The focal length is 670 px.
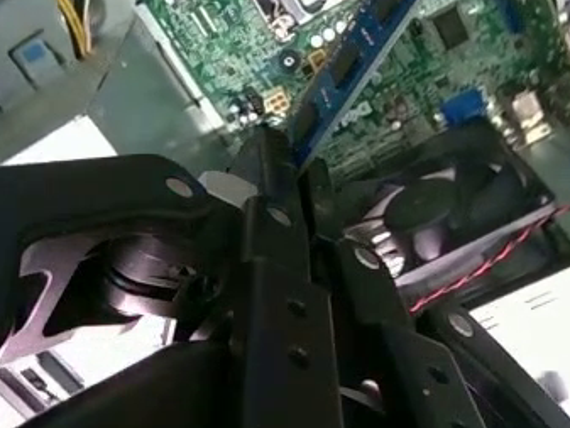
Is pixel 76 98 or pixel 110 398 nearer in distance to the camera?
pixel 110 398

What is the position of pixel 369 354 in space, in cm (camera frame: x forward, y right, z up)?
(10.1, 1.2, -2.1)

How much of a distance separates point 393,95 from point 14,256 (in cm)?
32.5

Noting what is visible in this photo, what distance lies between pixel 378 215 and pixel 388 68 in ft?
0.32

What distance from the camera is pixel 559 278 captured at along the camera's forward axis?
10.10 inches

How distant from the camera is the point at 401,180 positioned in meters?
0.34

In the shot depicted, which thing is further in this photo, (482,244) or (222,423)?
(482,244)

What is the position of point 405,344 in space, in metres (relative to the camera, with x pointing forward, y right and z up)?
(0.099, 0.017, -0.019)

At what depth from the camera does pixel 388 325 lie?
102 mm

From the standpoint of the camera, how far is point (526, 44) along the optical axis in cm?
37.0

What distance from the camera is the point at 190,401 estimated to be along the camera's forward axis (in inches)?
3.10

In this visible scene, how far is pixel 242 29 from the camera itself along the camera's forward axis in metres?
0.36

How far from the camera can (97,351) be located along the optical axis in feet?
0.91

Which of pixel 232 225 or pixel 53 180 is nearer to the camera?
pixel 53 180

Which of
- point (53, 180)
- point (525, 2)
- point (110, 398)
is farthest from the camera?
point (525, 2)

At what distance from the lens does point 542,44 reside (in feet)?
1.09

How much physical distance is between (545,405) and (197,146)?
0.27 meters

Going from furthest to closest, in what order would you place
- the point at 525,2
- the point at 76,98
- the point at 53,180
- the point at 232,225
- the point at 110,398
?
the point at 525,2 > the point at 76,98 > the point at 232,225 > the point at 53,180 > the point at 110,398

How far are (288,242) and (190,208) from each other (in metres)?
0.02

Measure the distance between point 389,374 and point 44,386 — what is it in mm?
219

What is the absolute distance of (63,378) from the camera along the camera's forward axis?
0.28 metres

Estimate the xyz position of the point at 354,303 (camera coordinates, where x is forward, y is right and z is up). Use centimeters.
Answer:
(11.0, 1.1, -1.5)

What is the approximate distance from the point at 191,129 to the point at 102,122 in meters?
0.13
